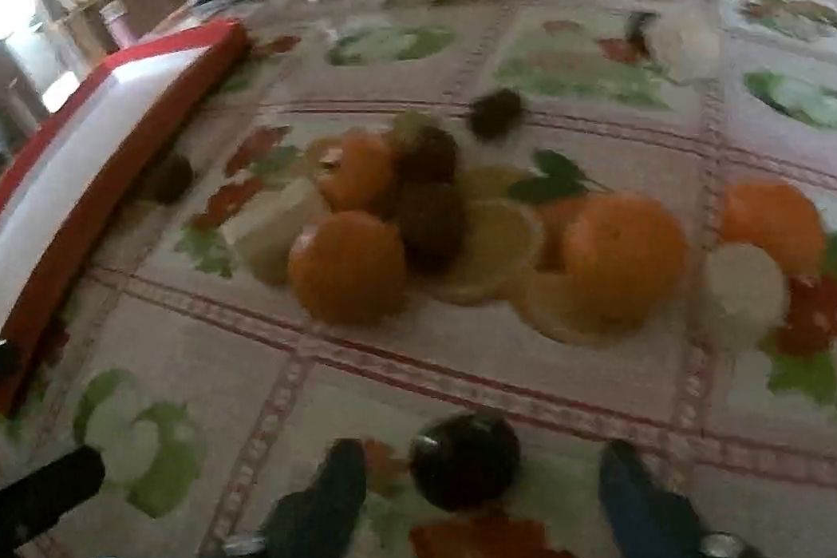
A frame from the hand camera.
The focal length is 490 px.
open gripper how much for the dark round fruit at (466, 461)? Round it.
Around 3 cm, I'd say.
What's the depth to the dark round fruit at (466, 461)? Round it.
I'd say 11 cm.
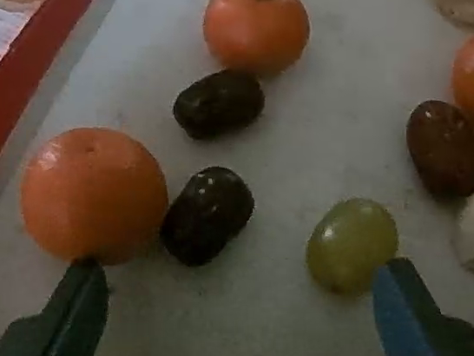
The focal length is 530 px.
What's the depth to the green grape at (355, 238)? Round it.
I'd say 13 cm.
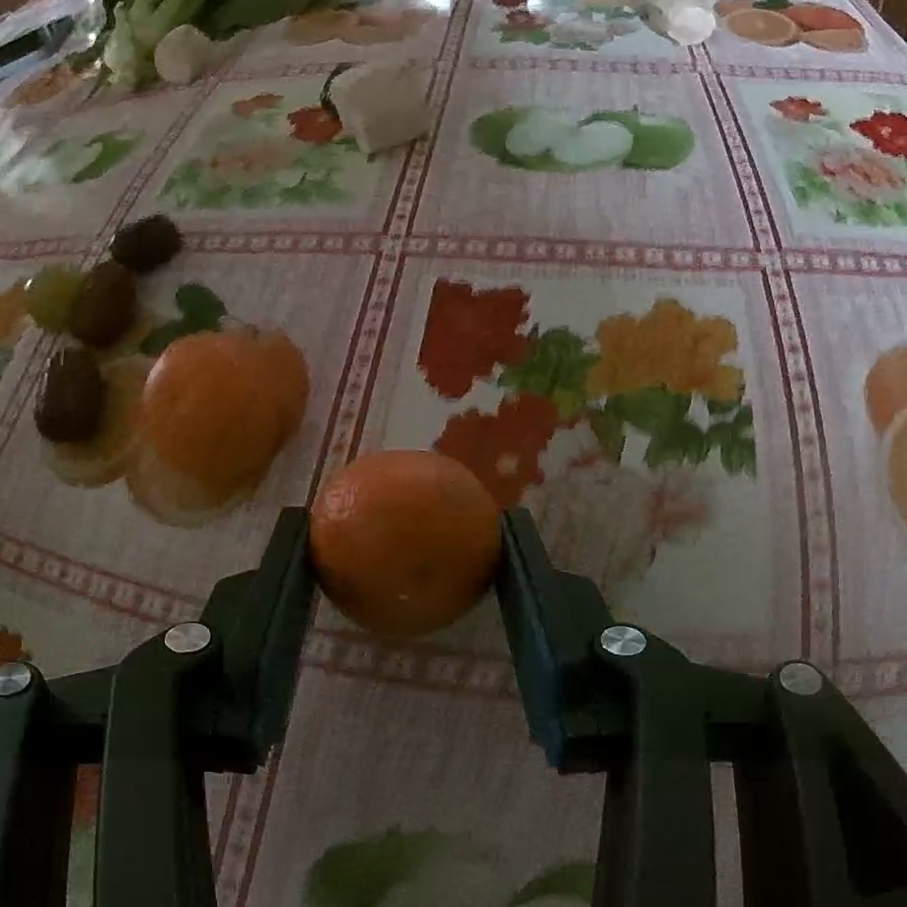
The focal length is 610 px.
What's the depth to the dark fruit at (70, 398)? Round it.
I'd say 16 cm.
